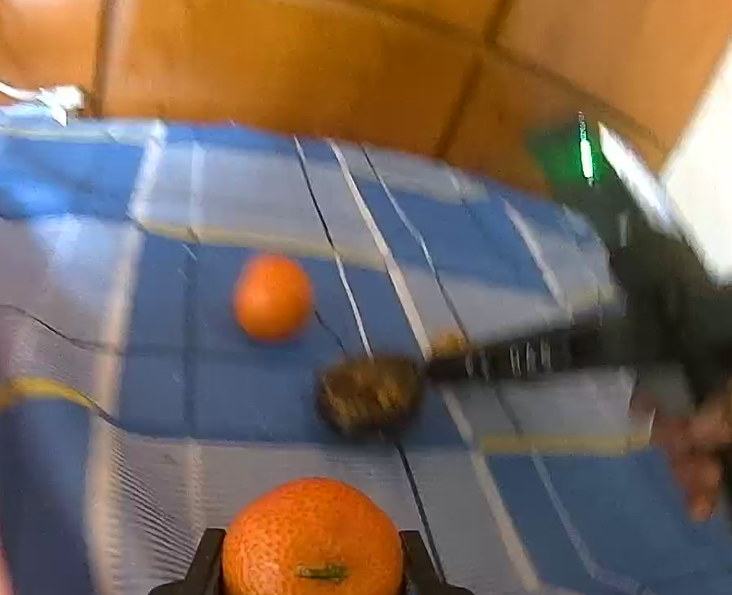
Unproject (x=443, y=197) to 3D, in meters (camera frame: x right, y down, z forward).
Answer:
(0.079, -0.103, 0.502)

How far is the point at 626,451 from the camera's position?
28.3 centimetres

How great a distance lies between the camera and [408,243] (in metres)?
0.39

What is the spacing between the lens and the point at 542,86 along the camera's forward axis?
22.63 inches

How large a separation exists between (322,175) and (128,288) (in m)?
0.24

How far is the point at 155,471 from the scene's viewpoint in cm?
16.8

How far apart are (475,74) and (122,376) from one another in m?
0.52

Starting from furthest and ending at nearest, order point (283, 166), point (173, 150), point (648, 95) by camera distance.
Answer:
point (648, 95)
point (283, 166)
point (173, 150)

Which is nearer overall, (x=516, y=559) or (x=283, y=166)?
(x=516, y=559)

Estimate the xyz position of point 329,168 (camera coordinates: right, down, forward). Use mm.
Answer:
(-31, -121, 459)

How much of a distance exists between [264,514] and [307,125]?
0.51 m

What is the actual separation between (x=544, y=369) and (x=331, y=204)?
262 millimetres

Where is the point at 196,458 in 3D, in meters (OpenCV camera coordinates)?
(-0.066, 0.062, 0.180)

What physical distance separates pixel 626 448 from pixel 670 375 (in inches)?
5.82

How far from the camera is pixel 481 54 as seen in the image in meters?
0.53

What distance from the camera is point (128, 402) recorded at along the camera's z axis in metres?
0.19

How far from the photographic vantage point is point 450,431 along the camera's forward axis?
0.799 feet

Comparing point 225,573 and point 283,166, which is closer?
point 225,573

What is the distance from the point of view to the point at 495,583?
17.7 cm

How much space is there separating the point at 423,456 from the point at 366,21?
44.9cm

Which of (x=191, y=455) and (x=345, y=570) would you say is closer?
(x=345, y=570)

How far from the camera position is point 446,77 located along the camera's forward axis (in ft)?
1.78

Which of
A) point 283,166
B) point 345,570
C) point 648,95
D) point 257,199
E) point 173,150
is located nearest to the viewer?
point 345,570
